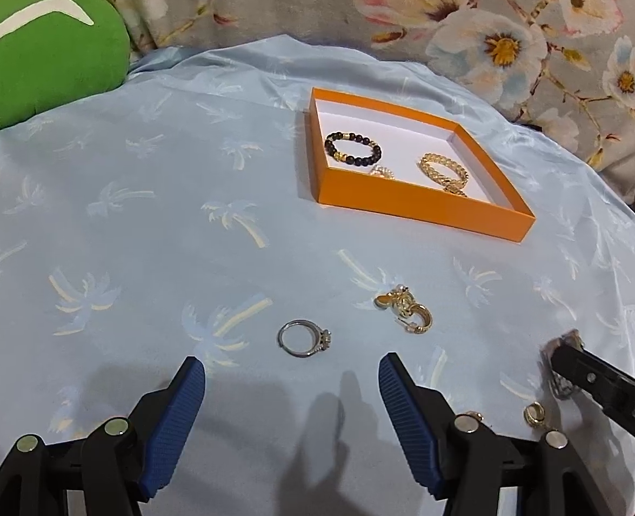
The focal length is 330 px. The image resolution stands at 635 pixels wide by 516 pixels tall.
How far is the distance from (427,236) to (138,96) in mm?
350

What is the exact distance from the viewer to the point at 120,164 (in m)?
0.231

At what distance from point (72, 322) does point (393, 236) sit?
0.209 m

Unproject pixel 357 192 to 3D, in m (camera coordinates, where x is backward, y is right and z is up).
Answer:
(-0.238, 0.030, 0.048)

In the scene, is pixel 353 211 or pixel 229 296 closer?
pixel 229 296

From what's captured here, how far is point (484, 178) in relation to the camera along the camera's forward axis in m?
0.342

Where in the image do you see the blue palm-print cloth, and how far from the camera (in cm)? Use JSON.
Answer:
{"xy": [100, 244], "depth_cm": 16.8}

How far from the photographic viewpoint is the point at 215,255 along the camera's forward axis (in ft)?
0.602

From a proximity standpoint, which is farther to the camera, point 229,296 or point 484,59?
point 484,59

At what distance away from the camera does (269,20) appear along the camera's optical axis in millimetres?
421

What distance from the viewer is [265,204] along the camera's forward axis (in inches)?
9.00

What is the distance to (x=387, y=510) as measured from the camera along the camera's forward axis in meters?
0.103

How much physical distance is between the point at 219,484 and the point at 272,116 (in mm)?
351

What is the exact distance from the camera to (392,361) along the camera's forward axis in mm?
110

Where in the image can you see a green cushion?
[19,55]

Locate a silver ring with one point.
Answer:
(302, 338)

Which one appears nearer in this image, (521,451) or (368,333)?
(521,451)

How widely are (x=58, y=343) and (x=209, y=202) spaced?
13.6 cm

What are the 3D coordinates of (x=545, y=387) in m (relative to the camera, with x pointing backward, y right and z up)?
(-0.163, 0.148, -0.079)

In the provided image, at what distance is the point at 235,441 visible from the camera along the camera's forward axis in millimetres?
113
